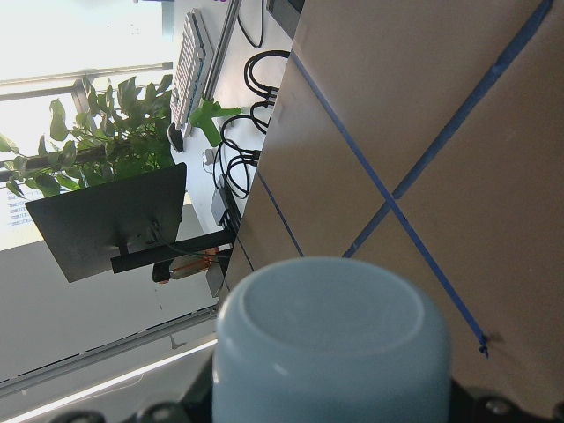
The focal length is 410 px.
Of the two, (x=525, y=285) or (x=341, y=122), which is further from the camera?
(x=341, y=122)

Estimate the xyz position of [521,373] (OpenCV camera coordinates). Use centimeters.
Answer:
(19.6, 13.3, 33.6)

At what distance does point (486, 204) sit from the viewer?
32.4cm

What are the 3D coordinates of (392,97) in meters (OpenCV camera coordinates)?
(0.102, -0.107, 0.384)

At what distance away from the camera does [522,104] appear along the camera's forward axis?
27.9 cm

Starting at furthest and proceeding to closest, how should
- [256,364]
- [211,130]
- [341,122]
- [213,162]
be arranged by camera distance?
[213,162], [211,130], [341,122], [256,364]

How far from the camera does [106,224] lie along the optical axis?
36.82 inches

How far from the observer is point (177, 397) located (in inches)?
4.58

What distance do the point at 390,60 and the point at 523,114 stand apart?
13.5cm

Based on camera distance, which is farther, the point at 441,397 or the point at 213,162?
the point at 213,162

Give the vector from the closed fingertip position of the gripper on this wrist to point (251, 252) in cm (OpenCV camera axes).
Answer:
(-7.9, 2.8, 69.1)

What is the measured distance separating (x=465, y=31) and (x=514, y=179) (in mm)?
115

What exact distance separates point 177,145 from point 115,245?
51.4 centimetres

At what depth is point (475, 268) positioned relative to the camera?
350mm

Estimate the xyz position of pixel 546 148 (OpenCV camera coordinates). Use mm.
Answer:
(175, -42, 271)

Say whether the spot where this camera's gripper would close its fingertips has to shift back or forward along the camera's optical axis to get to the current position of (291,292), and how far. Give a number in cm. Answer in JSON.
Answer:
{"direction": "back", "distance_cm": 3.1}

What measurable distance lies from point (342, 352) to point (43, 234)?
922 millimetres

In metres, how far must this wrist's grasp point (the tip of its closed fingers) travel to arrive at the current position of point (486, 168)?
0.231

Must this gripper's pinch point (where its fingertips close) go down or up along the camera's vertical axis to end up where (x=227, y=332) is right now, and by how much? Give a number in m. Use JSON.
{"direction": "up", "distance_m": 0.023}

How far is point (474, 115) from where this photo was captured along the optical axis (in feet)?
1.027

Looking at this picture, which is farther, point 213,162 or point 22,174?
point 22,174

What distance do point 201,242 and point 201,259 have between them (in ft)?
0.735

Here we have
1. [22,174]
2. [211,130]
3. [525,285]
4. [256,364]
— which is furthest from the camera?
[22,174]

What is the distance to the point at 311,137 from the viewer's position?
1.729 ft

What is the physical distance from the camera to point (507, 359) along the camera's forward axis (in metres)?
0.345

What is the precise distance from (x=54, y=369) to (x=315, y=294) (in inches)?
47.91

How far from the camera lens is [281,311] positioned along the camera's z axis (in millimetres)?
122
